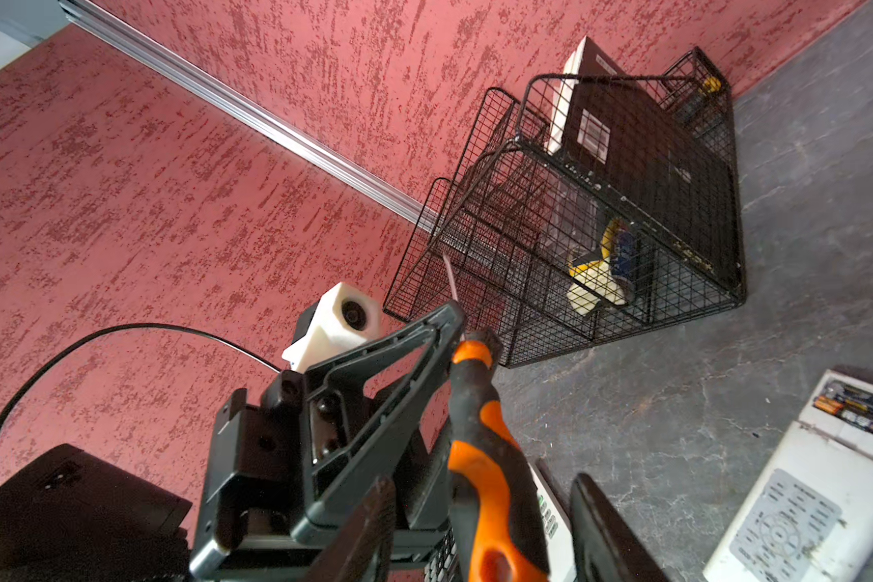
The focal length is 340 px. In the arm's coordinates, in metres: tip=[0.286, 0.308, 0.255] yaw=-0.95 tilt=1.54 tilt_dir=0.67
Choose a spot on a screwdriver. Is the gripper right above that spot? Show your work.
Screwdriver: at (495, 516)
Spot straight below the gripper: (473, 493)
Offset right in the image ≈ 0.008 m
Offset up in the image ≈ -0.009 m
Image right, in the arm's axes = (cos(yaw), sin(yaw)) = (cos(-0.95), sin(-0.95)) = (0.582, -0.813)
Image up, in the arm's axes = (-sin(yaw), cos(yaw)) = (0.813, 0.582)
Move = offset right × image right + offset up × image up = 0.008 × (0.582, -0.813) + (-0.009) × (0.813, 0.582) = (-0.003, -0.012) m
Target = tip + move = (0.286, 0.308) + (-0.003, -0.012) = (0.283, 0.296) m
Distance to move = √((-0.003)² + (-0.012)²) = 0.012 m
Lined up (within 0.02 m)? 0.012 < 0.02, so yes
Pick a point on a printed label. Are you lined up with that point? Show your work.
Printed label: at (790, 520)
Spot straight below the gripper: (473, 493)
Offset right in the image ≈ -0.011 m (measured in the arm's xy plane; from this camera angle, the point appears right of the landing spot)
Offset up in the image ≈ 0.058 m (measured in the arm's xy plane; from this camera angle, the point appears below the landing spot)
Image right, in the arm's axes = (cos(yaw), sin(yaw)) = (cos(-0.95), sin(-0.95)) = (0.582, -0.813)
Image up, in the arm's axes = (-sin(yaw), cos(yaw)) = (0.813, 0.582)
Move = offset right × image right + offset up × image up = -0.011 × (0.582, -0.813) + 0.058 × (0.813, 0.582) = (0.041, 0.043) m
Target = tip + move = (0.286, 0.308) + (0.041, 0.043) = (0.327, 0.351) m
Distance to move = √(0.041² + 0.043²) = 0.059 m
Lined up (within 0.02 m)? 0.059 ≥ 0.02, so no
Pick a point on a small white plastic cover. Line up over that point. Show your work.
Small white plastic cover: at (329, 338)
Spot straight below the gripper: (473, 493)
Offset right in the image ≈ -0.068 m
Offset up in the image ≈ 0.109 m
Image right, in the arm's axes = (cos(yaw), sin(yaw)) = (cos(-0.95), sin(-0.95)) = (0.582, -0.813)
Image up, in the arm's axes = (-sin(yaw), cos(yaw)) = (0.813, 0.582)
Move = offset right × image right + offset up × image up = -0.068 × (0.582, -0.813) + 0.109 × (0.813, 0.582) = (0.049, 0.119) m
Target = tip + move = (0.286, 0.308) + (0.049, 0.119) = (0.335, 0.427) m
Distance to move = √(0.049² + 0.119²) = 0.129 m
Lined up already (within 0.02 m)? 0.129 ≥ 0.02, so no
